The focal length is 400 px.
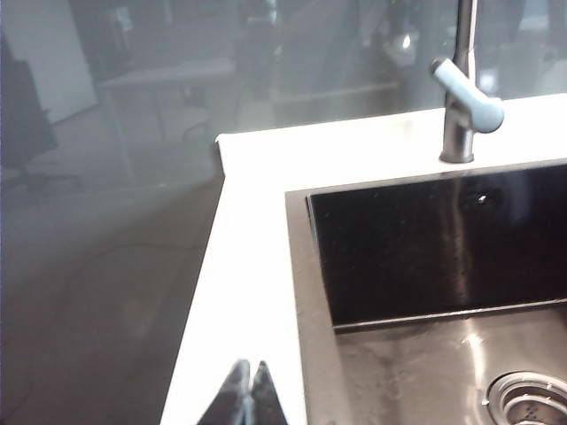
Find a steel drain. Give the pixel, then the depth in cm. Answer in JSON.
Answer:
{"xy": [527, 399], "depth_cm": 44.7}

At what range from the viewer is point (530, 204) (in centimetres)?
51.1

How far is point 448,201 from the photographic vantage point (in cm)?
50.4

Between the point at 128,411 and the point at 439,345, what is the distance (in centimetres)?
61.9

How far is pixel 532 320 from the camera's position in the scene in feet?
1.789

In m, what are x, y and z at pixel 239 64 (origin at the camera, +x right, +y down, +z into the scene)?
(-0.073, -0.213, 0.575)

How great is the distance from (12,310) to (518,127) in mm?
879

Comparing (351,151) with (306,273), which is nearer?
(306,273)

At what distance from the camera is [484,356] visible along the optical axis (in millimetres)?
500

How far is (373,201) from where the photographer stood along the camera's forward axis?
1.633ft

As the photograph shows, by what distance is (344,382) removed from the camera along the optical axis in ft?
0.734

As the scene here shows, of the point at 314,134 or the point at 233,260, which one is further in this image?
the point at 314,134

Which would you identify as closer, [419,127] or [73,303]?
[419,127]

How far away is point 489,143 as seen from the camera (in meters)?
0.607

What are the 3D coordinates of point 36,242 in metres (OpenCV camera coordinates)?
(-0.407, 0.046, 0.648)

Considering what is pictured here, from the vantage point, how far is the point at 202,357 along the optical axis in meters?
0.260

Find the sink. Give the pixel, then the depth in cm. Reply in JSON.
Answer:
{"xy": [399, 249], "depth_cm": 52.5}

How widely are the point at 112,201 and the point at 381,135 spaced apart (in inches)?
17.00

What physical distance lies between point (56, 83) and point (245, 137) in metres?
0.271
